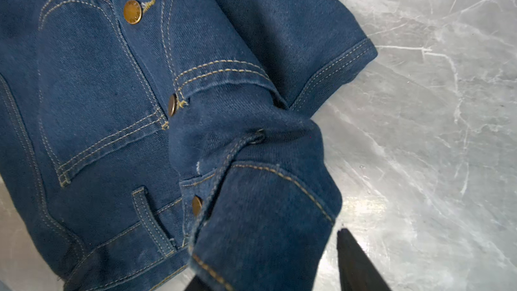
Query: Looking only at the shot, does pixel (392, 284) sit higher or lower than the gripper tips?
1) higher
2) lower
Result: 2) lower
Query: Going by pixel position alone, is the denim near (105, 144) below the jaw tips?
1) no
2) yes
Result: 1) no
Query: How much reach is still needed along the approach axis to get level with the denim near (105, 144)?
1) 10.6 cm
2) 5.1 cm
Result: 1) 10.6 cm
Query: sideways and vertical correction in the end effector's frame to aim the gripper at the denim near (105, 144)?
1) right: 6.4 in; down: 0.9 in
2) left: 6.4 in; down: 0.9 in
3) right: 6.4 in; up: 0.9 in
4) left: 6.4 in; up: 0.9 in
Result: 2) left: 6.4 in; down: 0.9 in
